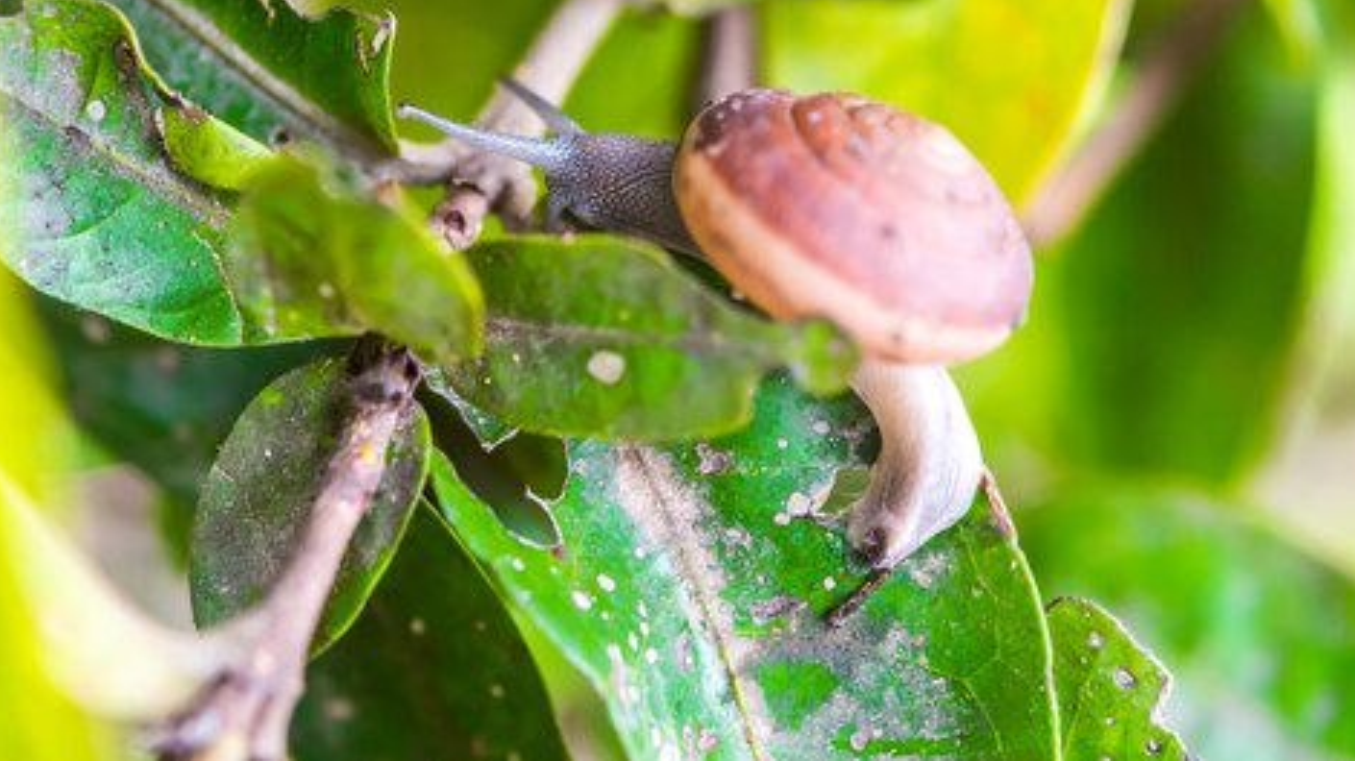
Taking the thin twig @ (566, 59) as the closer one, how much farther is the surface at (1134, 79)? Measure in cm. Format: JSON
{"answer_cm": 5.8}
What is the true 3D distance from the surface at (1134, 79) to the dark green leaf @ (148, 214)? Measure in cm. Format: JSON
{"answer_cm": 12.4}
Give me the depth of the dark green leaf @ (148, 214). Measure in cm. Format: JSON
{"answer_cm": 17.1}
